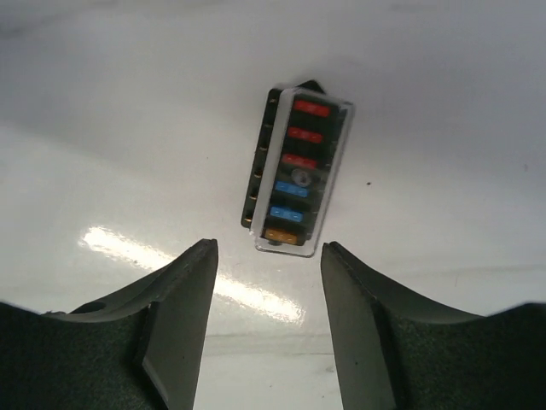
Roughly how far is point <65, 32> from point <502, 59> in the actual scene?
I'd say 27.6cm.

What's the distance to point <29, 352> from the camera position?
4.0cm, roughly.

What distance separates point <65, 32> from the camera?
It's roughly 20.7cm from the lens.

How far apart, point to point, are point <71, 207> and point <295, 228>?
Estimated: 16.1cm.

